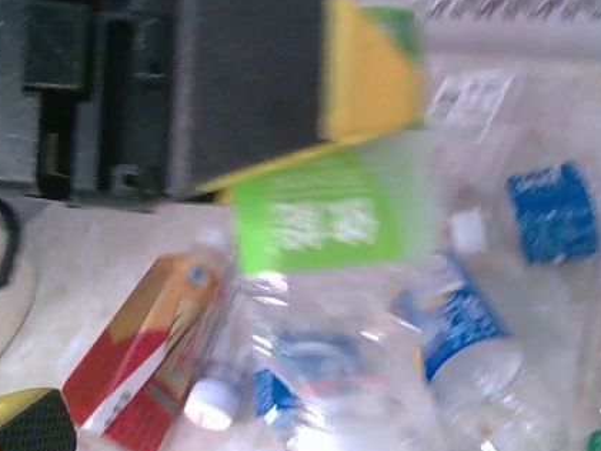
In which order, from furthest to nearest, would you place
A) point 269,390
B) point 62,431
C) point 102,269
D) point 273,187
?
point 102,269
point 269,390
point 273,187
point 62,431

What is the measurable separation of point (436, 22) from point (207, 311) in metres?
0.407

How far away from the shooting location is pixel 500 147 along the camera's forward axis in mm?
412

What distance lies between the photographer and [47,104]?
0.128 meters

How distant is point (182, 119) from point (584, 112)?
0.443 m

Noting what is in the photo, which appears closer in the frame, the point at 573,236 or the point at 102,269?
the point at 573,236

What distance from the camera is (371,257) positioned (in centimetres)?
15.1

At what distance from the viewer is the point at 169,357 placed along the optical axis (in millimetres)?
395

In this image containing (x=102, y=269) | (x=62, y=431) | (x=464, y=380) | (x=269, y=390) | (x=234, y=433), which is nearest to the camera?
(x=62, y=431)

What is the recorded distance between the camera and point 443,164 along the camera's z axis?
1.368 feet

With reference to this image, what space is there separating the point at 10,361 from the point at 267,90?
0.493 metres

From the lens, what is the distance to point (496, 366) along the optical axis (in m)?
0.293

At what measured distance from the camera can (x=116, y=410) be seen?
14.30 inches

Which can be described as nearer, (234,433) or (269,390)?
(269,390)

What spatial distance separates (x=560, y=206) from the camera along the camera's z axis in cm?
33.6

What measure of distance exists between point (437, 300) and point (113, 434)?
0.709ft

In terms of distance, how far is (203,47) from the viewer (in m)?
0.123

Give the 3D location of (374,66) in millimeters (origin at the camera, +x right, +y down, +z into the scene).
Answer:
(18, -38, 133)

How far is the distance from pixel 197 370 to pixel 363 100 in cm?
32.4

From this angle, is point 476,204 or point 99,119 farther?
point 476,204

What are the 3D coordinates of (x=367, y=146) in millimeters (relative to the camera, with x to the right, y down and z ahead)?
(18, -21, 147)

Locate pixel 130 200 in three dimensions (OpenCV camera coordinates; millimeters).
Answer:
(-38, -6, 129)
